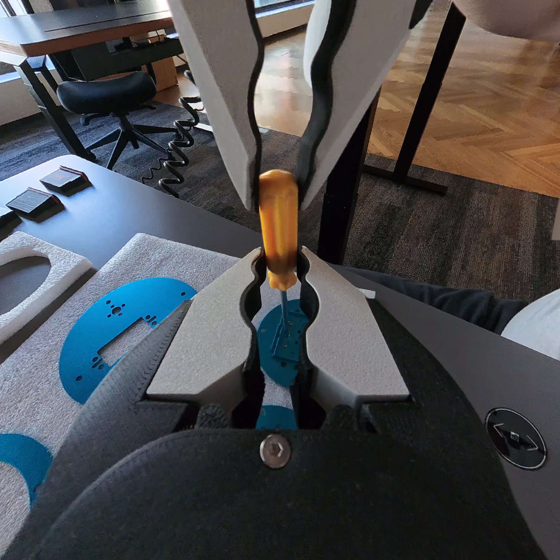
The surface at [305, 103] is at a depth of 2.5 m.
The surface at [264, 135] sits 2.0 m from the camera.
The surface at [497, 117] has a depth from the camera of 2.1 m.
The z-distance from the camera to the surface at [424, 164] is 1.7 m.
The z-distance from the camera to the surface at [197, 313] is 0.1 m.
